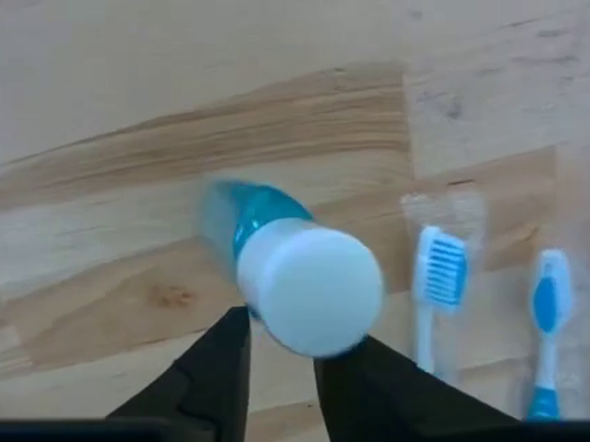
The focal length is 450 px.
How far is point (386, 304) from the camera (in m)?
0.183
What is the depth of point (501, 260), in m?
0.175
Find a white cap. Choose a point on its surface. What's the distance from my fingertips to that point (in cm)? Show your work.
Where the fingertips would meet: pixel (282, 328), depth ≈ 11.0 cm
White cap: pixel (308, 268), depth ≈ 7.0 cm
Forward = object depth − fingertip depth = 7.0 − 11.0 = -4.0 cm
Right of the fingertips ≈ 0.1 cm
Down from the fingertips ≈ -1.6 cm
Straight-line distance = √(forward² + right² + down²) = √((-4.0)² + 0.1² + (-1.6)²) = 4.3 cm
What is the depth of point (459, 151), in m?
0.159
